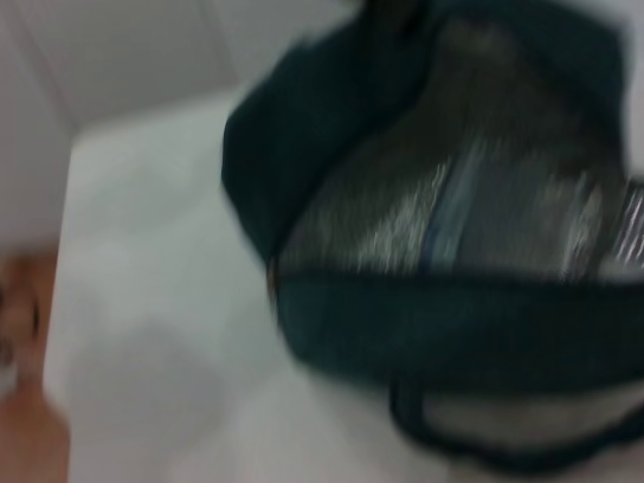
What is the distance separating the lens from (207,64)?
4.511ft

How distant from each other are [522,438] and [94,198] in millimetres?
417

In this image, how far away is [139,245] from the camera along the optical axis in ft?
1.906

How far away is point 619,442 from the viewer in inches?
15.73

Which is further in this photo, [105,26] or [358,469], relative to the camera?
[105,26]

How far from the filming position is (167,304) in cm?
52.7

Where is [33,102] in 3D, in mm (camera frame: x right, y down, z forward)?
(-558, -269, 1386)

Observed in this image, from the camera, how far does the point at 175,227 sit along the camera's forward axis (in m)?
0.590

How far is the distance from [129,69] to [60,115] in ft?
0.574

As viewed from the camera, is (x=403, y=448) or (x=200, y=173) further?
(x=200, y=173)

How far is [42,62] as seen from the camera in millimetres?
1332

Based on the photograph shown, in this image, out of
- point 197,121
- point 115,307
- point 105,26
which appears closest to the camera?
point 115,307

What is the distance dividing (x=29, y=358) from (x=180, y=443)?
50.46 inches

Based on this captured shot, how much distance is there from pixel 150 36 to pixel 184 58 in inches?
2.84

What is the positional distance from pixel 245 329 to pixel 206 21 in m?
0.965

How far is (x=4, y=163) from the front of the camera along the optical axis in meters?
1.497

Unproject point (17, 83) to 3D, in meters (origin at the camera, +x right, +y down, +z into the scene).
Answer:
(-0.577, -0.299, 1.355)

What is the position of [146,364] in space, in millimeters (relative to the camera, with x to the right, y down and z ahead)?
(-120, 84, 489)

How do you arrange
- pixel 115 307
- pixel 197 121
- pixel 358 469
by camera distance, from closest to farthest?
1. pixel 358 469
2. pixel 115 307
3. pixel 197 121

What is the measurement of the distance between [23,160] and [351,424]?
1.272m

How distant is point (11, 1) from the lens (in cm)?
126.5

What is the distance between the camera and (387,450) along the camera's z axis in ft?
1.364

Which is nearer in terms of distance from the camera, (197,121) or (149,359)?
(149,359)
